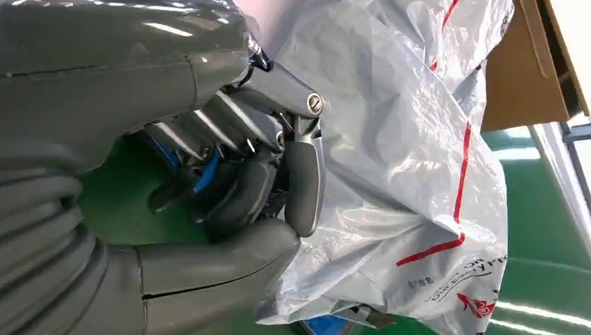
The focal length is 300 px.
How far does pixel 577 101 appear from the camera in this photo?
32.5 centimetres

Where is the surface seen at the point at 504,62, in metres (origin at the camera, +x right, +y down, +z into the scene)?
(0.240, -0.120, 0.342)

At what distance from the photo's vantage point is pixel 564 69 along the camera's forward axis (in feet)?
1.05

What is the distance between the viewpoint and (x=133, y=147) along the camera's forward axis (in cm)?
17.0

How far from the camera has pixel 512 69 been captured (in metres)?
0.34

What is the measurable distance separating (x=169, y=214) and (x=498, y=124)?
0.40 metres

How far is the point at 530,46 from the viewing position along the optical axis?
0.32 m

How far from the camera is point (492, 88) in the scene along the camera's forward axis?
1.197 ft

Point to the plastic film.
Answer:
(390, 160)

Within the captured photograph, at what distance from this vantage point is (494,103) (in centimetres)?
37.1

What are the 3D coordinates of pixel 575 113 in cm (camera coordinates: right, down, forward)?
(31.1, -6.0, 32.9)

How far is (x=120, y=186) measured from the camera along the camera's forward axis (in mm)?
164

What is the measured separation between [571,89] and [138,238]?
0.43 metres
